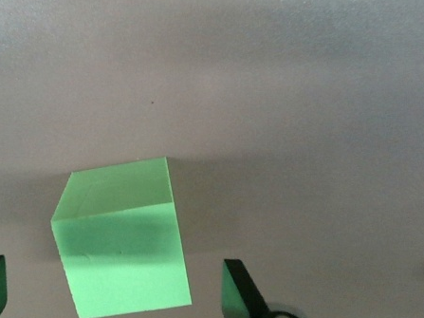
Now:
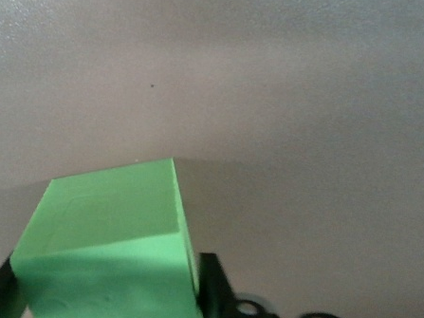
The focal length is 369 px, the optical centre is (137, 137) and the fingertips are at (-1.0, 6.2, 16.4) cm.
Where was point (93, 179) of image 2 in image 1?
[104, 172]
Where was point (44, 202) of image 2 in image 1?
[68, 187]
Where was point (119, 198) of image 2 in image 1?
[126, 184]
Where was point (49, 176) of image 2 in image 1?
[70, 169]
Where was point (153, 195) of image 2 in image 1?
[152, 180]
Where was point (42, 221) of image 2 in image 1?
[70, 198]
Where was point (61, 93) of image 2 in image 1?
[82, 105]
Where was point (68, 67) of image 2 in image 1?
[89, 86]
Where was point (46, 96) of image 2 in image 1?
[71, 107]
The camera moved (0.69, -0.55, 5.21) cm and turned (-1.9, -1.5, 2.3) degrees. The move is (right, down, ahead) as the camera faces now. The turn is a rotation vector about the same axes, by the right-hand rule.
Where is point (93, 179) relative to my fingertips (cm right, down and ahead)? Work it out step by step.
In image 1: (104, 172)
Lens distortion: small
Without the rotation = (104, 172) rotated by (1.9, 1.5, -2.3) degrees = (115, 161)
Disparity in x = 115 - 93 = 22 px
Pixels from centre = 115 - 137 = -22 px
Depth = (focal length × move right - pixels from centre × move ahead) / disparity = (369 × 0.69 - (-22) × 5.21) / 22 = (254.61 - (-114.62)) / 22 = 369.23 / 22 = 16.8 cm
Right of the camera = (x - centre x) × depth / focal length = (93 - 137) × 16.8 / 369 = -2.0 cm
Down from the camera = (y - centre y) × depth / focal length = (179 - 137) × 16.8 / 369 = 1.9 cm
From the fingertips = (right, down, depth) - fingertips = (-2.0, 1.9, 16.8) - (-1.0, 6.2, 16.4) = (-1.0, -4.3, 0.4) cm
Between the fingers? no
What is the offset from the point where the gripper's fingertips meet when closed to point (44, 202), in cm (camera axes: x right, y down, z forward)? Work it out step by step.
In image 1: (68, 187)
Lens distortion: small
Without the rotation = (68, 187) rotated by (1.9, 1.5, -2.3) degrees = (80, 177)
Disparity in x = 80 - 44 = 36 px
Pixels from centre = 80 - 137 = -57 px
Depth = (focal length × move right - pixels from centre × move ahead) / disparity = (369 × 0.69 - (-57) × 5.21) / 36 = (254.61 - (-296.97)) / 36 = 551.58 / 36 = 15.3 cm
Right of the camera = (x - centre x) × depth / focal length = (44 - 137) × 15.3 / 369 = -3.9 cm
Down from the camera = (y - centre y) × depth / focal length = (202 - 137) × 15.3 / 369 = 2.7 cm
From the fingertips = (right, down, depth) - fingertips = (-3.9, 2.7, 15.3) - (-1.0, 6.2, 16.4) = (-2.9, -3.5, -1.1) cm
Between the fingers? no
